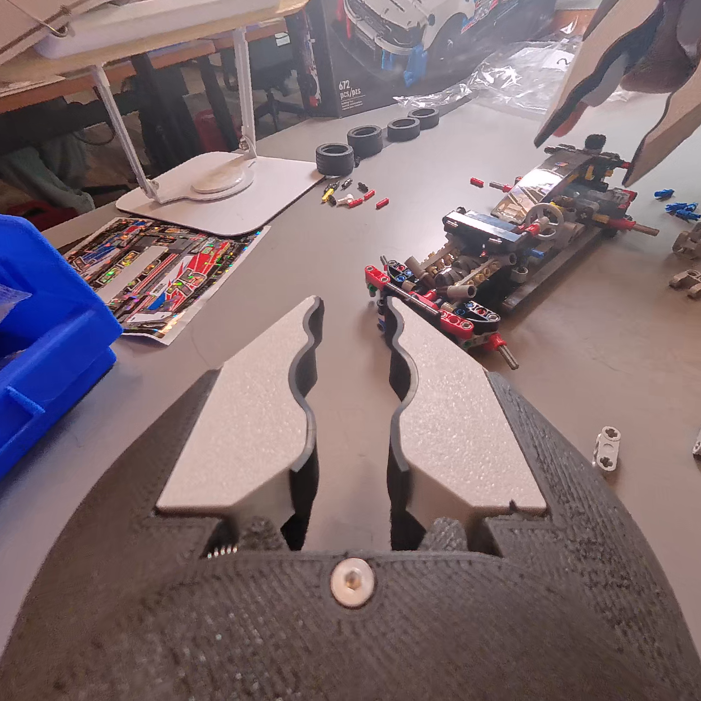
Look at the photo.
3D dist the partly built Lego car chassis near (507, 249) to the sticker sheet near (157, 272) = 29.0 centimetres
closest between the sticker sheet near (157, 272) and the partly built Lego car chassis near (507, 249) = the partly built Lego car chassis
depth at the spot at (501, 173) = 36.4 centimetres
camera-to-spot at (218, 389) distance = 8.9 centimetres
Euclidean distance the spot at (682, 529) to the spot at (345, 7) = 62.6 centimetres
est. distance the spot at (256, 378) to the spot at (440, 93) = 62.4 centimetres
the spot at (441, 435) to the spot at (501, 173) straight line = 37.6 centimetres
